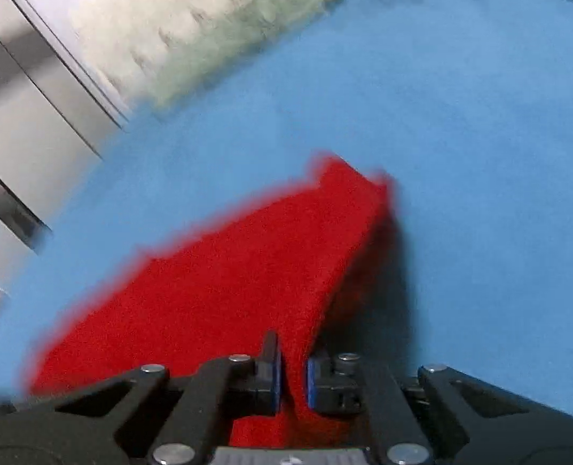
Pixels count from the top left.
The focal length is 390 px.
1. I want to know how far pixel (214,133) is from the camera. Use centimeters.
66.6
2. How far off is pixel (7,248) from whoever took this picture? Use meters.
0.969
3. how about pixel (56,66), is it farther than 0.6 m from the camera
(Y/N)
Y
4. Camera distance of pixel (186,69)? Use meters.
1.113
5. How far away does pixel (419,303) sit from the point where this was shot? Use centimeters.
20.3
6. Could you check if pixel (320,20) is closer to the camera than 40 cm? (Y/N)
N
